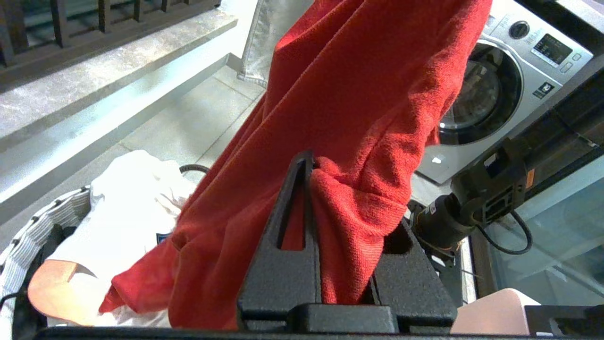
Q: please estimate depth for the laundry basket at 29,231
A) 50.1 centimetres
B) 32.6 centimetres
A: A) 50.1 centimetres
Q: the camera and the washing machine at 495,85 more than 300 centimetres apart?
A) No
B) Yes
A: A) No
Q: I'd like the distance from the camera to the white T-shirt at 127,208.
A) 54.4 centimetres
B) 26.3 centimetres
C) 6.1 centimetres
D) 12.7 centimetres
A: A) 54.4 centimetres
